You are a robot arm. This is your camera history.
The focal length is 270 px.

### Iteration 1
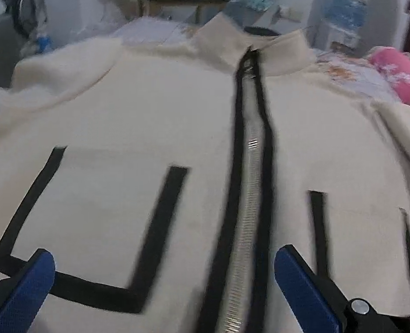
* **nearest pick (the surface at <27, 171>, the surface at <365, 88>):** the surface at <27, 171>
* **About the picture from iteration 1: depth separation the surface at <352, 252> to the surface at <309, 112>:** 13.8 centimeters

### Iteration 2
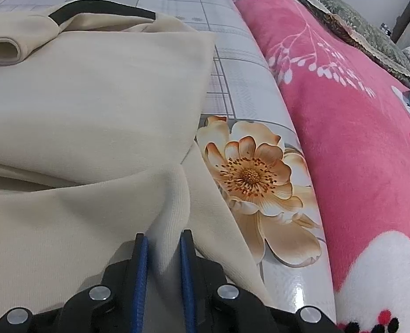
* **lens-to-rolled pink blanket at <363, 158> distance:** 20.8 centimeters
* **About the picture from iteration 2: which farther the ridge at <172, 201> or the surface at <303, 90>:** the surface at <303, 90>
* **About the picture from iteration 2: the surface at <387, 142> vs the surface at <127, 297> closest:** the surface at <127, 297>
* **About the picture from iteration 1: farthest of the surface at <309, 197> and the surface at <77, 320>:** the surface at <309, 197>
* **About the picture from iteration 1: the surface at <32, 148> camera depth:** 19.8 centimeters
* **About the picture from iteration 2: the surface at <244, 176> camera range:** 17.1 centimeters
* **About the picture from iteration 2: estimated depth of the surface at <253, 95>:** 23.3 centimeters
